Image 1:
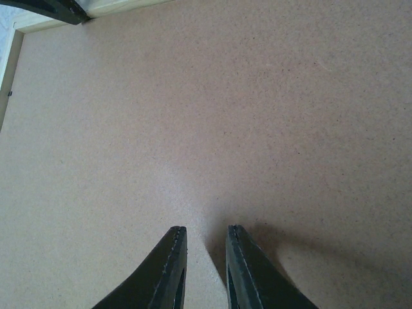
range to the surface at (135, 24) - 15.6 centimeters
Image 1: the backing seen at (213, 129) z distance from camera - 11.8 centimeters
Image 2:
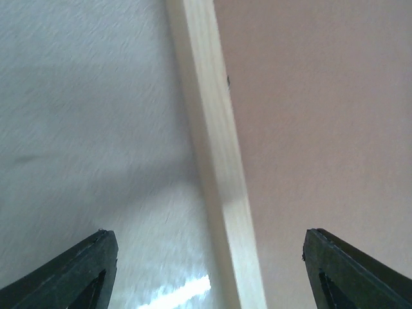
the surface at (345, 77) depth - 17.9 centimeters
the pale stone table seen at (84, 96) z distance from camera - 9.4 centimeters
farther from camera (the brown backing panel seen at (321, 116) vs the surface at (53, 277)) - the brown backing panel seen at (321, 116)
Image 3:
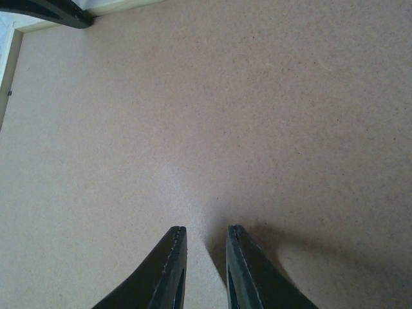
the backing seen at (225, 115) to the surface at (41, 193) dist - 15.3 centimeters
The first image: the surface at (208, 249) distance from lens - 11.0 centimeters
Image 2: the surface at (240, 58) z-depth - 13.1 centimeters
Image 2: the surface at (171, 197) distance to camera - 11.4 centimeters
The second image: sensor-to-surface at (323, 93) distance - 16.6 centimeters
